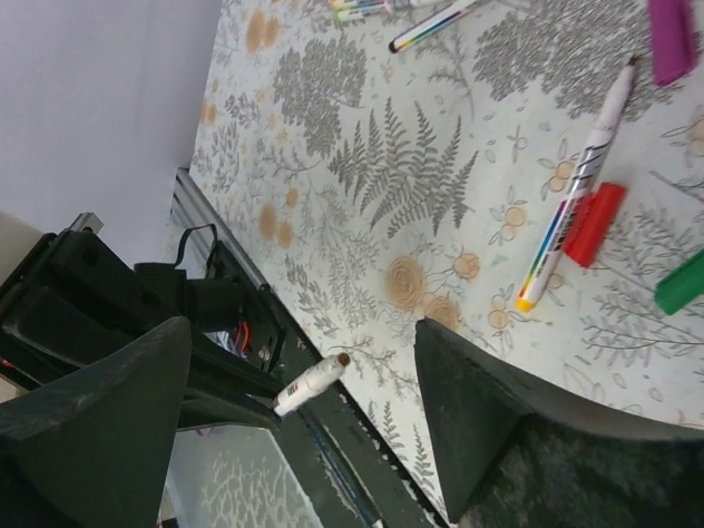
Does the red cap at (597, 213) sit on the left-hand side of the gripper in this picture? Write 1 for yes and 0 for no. 0
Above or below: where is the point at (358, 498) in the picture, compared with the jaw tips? Below
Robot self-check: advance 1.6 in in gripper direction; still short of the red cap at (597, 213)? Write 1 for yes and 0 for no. 1
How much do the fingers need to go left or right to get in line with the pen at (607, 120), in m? 0.149 m right
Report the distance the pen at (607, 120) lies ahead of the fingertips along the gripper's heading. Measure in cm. Approx. 12.3 cm
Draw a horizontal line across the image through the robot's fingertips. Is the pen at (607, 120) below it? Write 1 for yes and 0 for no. 0
